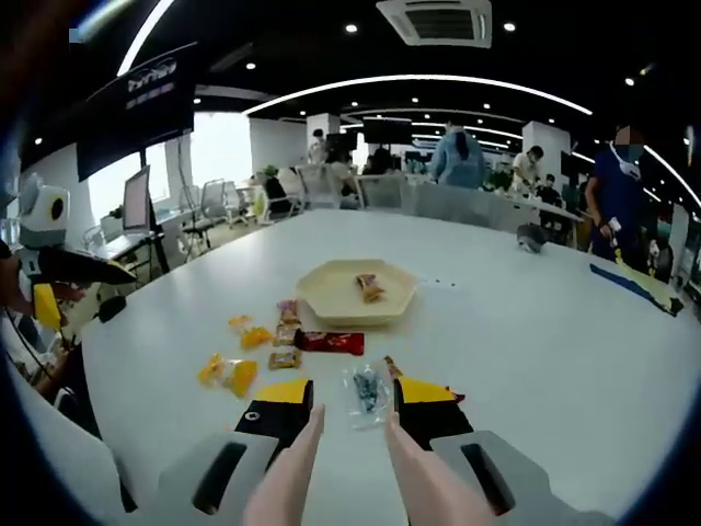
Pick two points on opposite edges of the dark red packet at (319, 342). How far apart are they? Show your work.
Actual size ≈ 9.7 cm
Edge pixels: (294, 341), (364, 344)
Size in pixels = √((364 − 294)² + (344 − 341)²) = 70 px
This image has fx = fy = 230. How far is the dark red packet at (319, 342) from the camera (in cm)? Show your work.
Depth = focal length × actual size / size in pixels = 230 × 9.7 / 70 = 31.9 cm
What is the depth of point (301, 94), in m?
3.496
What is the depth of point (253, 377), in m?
0.249
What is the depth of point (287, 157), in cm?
570.5
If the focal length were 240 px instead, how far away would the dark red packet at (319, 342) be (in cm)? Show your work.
Depth = focal length × actual size / size in pixels = 240 × 9.7 / 70 = 33.3 cm
